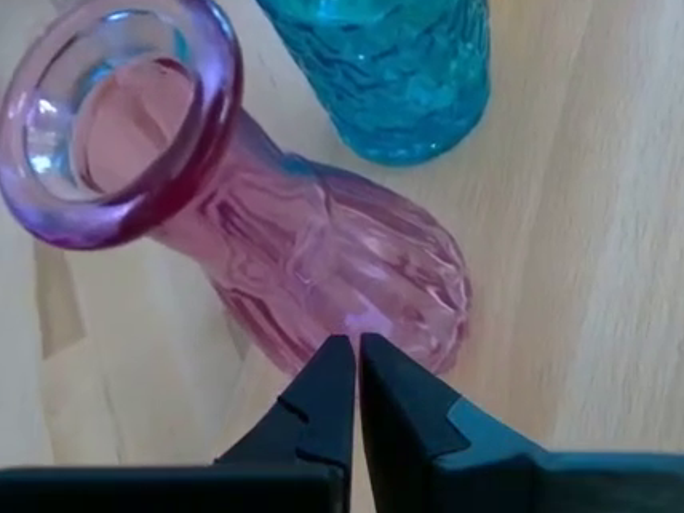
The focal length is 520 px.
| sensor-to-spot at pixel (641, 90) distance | 19 cm |
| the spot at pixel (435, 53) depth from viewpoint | 15 cm |
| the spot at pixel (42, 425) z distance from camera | 27 cm |
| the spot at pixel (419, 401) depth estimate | 7 cm |
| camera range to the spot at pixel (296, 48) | 15 cm |
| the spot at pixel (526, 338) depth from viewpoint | 18 cm |
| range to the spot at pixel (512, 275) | 18 cm |
